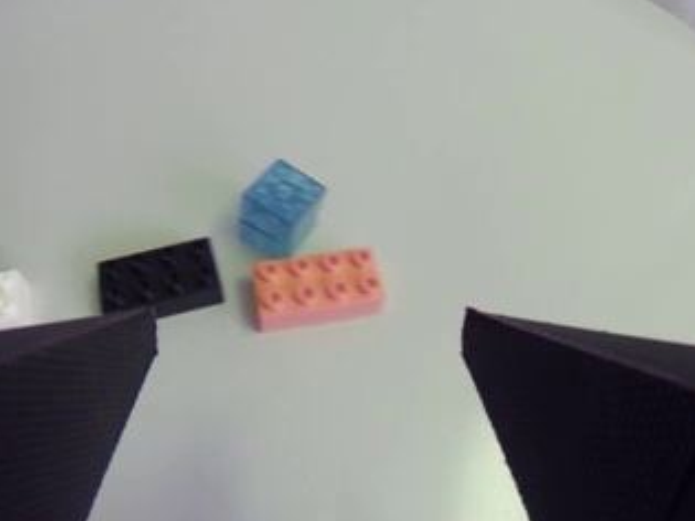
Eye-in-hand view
Need the orange brick's length.
Approx. 2.4 inches.

What's the grasp width for the orange brick?
Approx. 1.4 inches.

